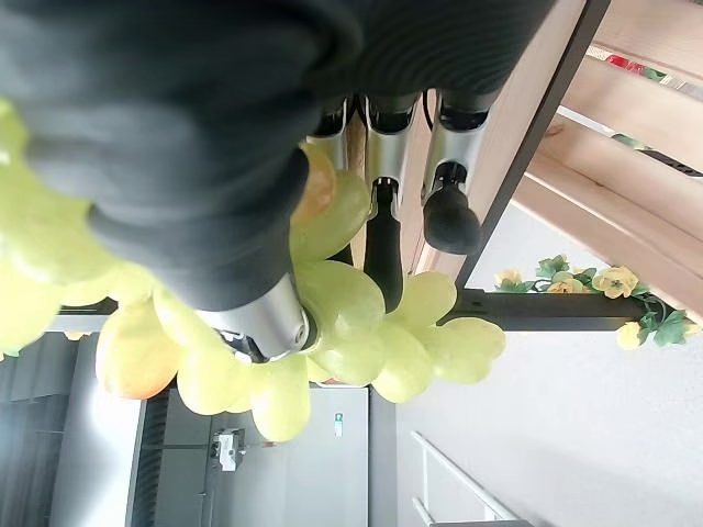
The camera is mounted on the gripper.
The depth of point 486,370 is 140 millimetres.
The camera is separated from point 114,79 by 40 millimetres.
Comparing point 631,446 with point 430,54, the object at greater depth is point 631,446.
Point 326,48 is at a depth of 53 millimetres.
The distance between the lens and point 349,198 is 116 millimetres.
The range from the camera to point 182,384 is 111 millimetres.
The direct distance between point 631,446 and point 326,48 works out to 1277 millimetres.
